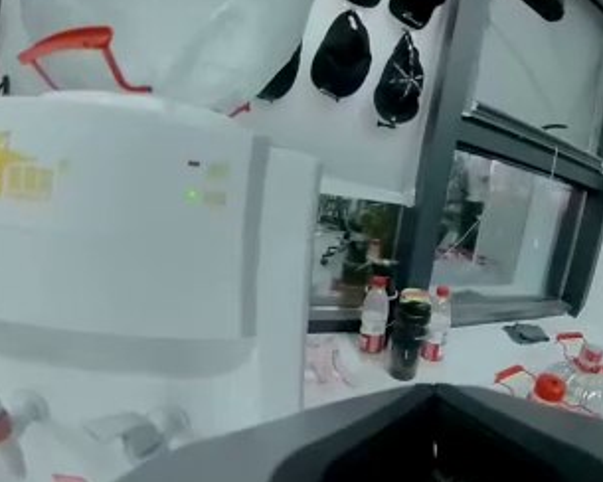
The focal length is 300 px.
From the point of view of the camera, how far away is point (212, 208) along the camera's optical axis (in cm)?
14.2

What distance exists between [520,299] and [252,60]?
49.60 inches

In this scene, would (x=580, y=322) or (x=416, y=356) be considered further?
(x=580, y=322)

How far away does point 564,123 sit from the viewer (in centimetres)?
75.0

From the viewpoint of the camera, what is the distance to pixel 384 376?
2.211 feet

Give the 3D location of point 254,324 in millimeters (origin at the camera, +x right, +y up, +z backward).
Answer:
(-25, -42, -158)

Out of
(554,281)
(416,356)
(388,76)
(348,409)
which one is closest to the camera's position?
(348,409)

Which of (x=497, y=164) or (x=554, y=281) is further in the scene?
(x=554, y=281)

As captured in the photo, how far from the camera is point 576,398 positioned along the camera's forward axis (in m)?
0.416

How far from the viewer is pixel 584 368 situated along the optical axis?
1.548 ft

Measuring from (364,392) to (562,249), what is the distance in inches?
43.16

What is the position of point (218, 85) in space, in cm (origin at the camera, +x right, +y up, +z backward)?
(-7.2, 11.9, -23.5)

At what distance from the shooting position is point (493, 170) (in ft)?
2.832

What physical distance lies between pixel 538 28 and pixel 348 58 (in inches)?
28.18

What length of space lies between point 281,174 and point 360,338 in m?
0.677

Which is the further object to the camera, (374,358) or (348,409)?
(374,358)

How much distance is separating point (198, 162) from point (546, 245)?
136.3 centimetres

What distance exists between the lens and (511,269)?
98.0 centimetres

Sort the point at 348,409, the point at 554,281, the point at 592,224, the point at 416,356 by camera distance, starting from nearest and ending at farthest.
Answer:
the point at 348,409 < the point at 416,356 < the point at 592,224 < the point at 554,281

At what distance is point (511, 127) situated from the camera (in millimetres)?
728

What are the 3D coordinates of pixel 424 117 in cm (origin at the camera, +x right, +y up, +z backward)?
(32.6, 36.1, -76.5)

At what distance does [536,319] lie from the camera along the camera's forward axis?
0.917 meters

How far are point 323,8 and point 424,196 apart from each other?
1.926 ft
